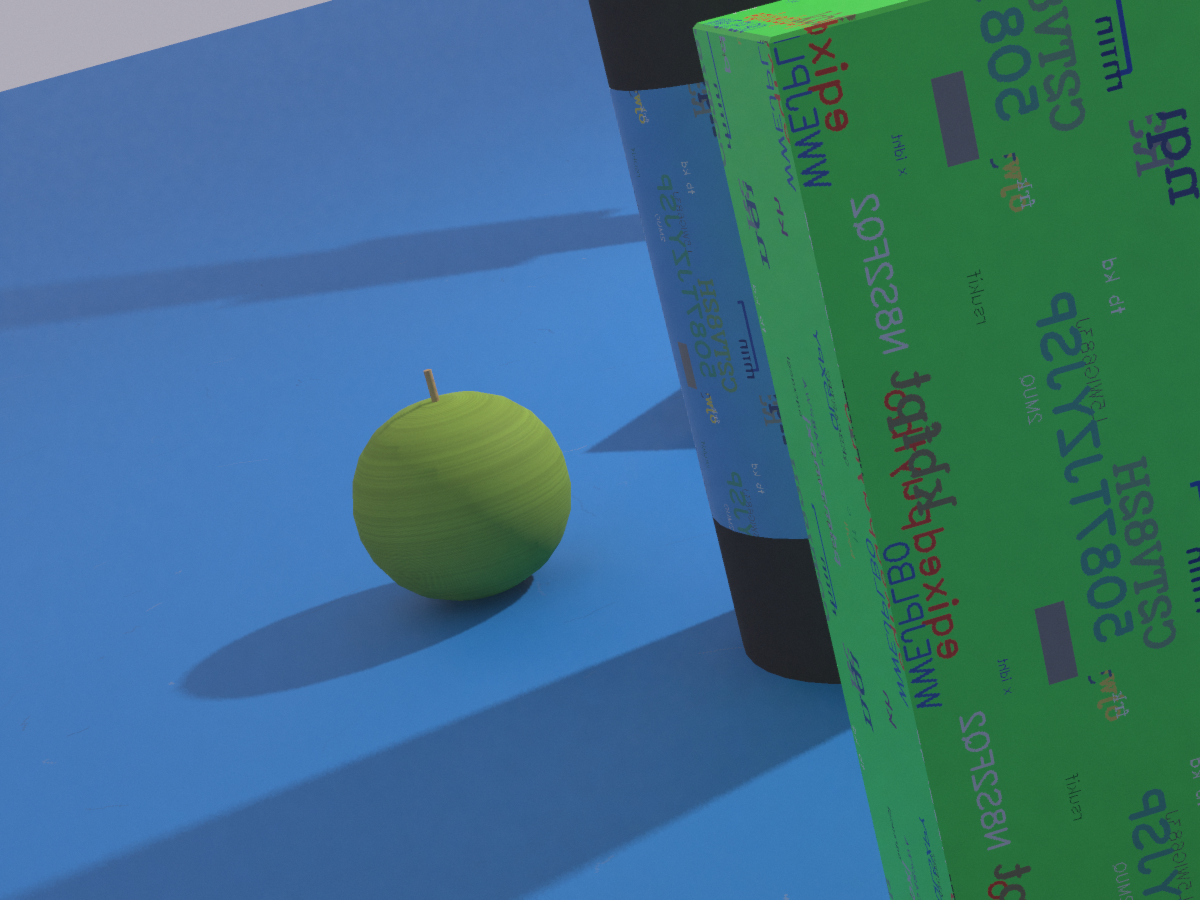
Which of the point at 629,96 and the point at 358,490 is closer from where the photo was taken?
the point at 629,96

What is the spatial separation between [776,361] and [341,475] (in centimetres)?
47.7

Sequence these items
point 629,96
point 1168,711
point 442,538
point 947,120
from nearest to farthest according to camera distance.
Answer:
1. point 947,120
2. point 1168,711
3. point 629,96
4. point 442,538

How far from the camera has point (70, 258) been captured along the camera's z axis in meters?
1.655

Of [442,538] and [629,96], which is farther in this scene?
[442,538]

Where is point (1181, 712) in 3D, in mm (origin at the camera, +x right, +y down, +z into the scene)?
(98, 44, 343)

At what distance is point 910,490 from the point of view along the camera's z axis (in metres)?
0.325

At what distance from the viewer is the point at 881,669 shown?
350mm

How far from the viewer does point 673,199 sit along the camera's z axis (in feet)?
1.613

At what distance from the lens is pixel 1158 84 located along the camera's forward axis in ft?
1.036

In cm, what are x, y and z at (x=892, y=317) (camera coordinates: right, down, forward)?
(4.5, -2.1, 31.7)

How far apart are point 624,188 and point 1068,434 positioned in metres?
1.010

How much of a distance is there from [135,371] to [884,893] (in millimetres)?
796

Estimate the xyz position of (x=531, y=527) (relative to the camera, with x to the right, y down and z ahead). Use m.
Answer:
(-0.021, 0.023, 0.617)

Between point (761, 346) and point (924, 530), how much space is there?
16.9cm

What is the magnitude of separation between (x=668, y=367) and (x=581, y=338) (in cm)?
9.8

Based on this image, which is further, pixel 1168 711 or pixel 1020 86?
pixel 1168 711

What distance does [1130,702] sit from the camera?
341 millimetres

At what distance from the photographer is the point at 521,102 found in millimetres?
1939

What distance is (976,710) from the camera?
13.25 inches

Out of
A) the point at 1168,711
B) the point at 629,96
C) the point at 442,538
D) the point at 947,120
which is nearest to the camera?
the point at 947,120

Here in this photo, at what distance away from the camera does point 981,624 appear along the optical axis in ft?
1.092

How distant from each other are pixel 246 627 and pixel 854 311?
394mm
